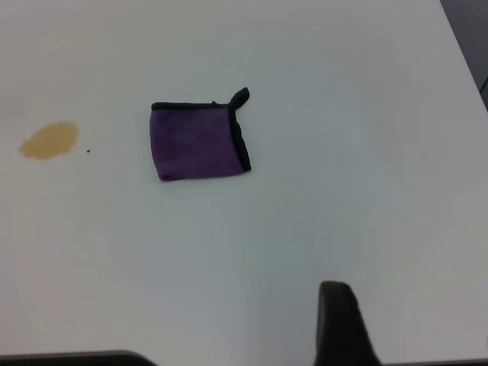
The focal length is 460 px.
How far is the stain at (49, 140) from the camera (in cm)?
55.6
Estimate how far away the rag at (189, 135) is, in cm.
57.6
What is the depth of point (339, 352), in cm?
9.0
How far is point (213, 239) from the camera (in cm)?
51.8
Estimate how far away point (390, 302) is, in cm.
48.0
